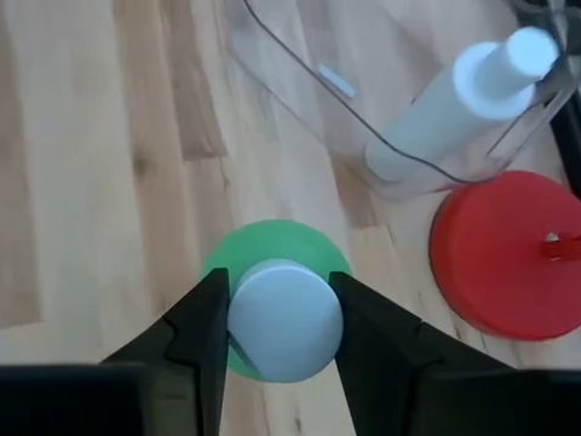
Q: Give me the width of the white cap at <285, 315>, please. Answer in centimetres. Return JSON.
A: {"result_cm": 3}
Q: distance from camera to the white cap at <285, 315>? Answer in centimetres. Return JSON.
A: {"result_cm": 9}
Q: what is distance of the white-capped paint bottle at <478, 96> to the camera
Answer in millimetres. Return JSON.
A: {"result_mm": 219}
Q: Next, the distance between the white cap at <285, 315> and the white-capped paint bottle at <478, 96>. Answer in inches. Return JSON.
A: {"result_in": 8}
